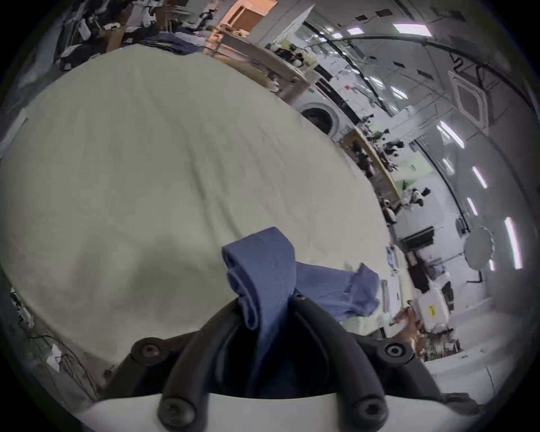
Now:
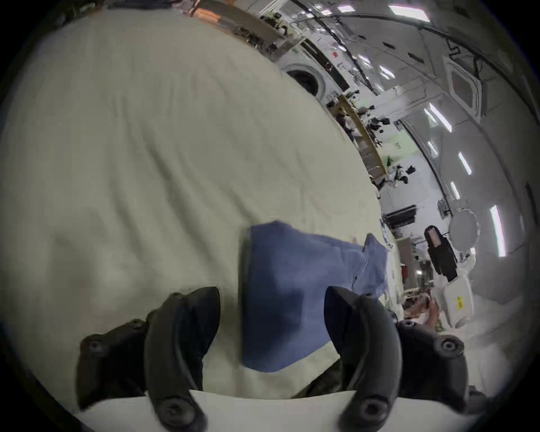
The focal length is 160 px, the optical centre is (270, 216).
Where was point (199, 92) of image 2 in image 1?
[245, 173]
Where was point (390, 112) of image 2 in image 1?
[404, 134]
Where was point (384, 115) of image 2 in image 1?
[398, 138]
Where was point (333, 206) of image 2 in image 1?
[333, 243]
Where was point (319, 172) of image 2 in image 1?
[323, 219]
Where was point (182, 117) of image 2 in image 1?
[239, 198]
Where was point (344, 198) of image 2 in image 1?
[345, 235]
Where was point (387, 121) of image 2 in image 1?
[401, 145]
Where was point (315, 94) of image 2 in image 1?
[329, 129]
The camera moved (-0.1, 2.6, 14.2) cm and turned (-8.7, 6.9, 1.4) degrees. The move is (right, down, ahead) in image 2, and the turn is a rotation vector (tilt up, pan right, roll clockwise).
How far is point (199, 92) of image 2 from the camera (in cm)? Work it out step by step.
Match in image 1: (245, 173)
Lens distortion: too large to triangulate
Estimated depth ≈ 15.3 cm
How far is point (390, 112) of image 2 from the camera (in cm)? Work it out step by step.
Match in image 1: (404, 134)
Lens distortion: too large to triangulate
Estimated depth ≈ 425.6 cm
